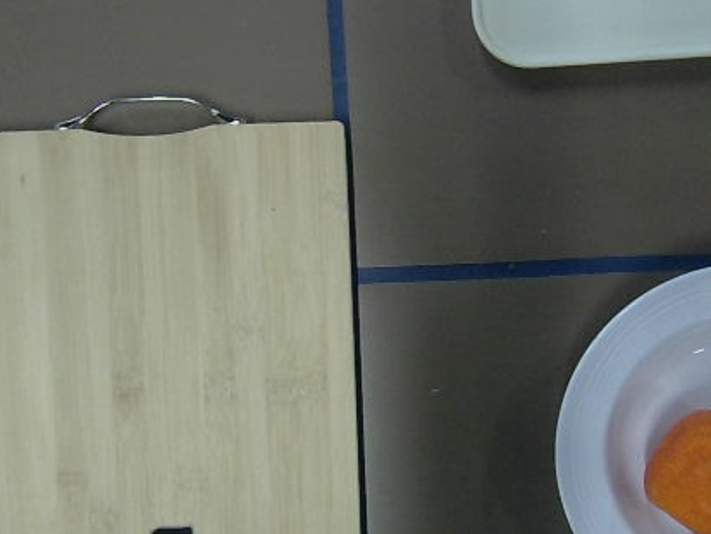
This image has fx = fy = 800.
Looking through the camera, the point at (147, 324) is about 50 centimeters away.
Straight-line distance, the point at (687, 312) to the point at (147, 324): 33 centimeters.
The distance between the camera and the point at (550, 198) comes out to 50 centimeters.
The straight-line distance between the point at (259, 521) and the point at (550, 198) is 27 centimeters.
Along the camera's viewing axis, the point at (290, 324) is 49 centimeters out.
